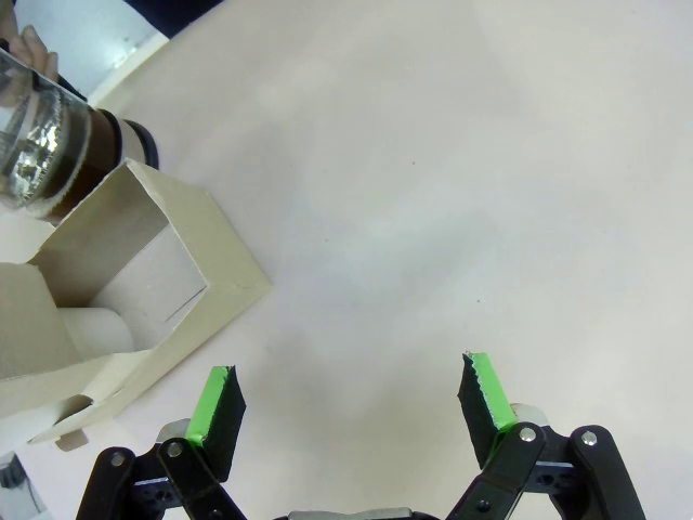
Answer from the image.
Can you see whether the spot at pixel x=257, y=48 or the spot at pixel x=93, y=393 is farther from the camera? Answer in a sentence. The spot at pixel x=257, y=48 is more distant.
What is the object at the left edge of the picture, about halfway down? An open cardboard box
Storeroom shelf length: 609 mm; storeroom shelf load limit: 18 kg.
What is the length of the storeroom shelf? 609 mm
Is the spot at pixel x=599, y=93 more than 50 cm from where the picture was taken? Yes or no? No
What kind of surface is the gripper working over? It is over a plain, pale, off-white surface with a few tiny dark specks.
Say the depth of the spot at pixel x=339, y=150. Tell me briefly. 24.7 cm, roughly.
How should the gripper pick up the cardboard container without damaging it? Grip one of its thin walls gently so that the card isn't crushed.
quick check: the spot at pixel x=606, y=309 or the point at pixel x=142, y=288 closer to cam? Answer in a sentence. The closer one is the spot at pixel x=606, y=309.
